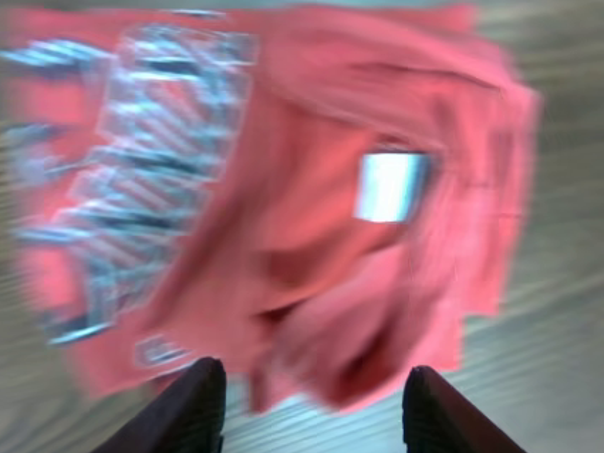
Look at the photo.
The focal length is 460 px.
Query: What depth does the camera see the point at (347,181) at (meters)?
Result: about 0.196 meters
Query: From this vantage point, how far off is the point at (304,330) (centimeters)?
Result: about 21.5 centimeters
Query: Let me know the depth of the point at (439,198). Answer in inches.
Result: about 7.9 inches
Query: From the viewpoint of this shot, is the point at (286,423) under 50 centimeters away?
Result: yes
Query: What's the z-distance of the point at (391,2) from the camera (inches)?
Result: about 9.0 inches
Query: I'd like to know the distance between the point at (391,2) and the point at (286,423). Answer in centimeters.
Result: about 25.7 centimeters
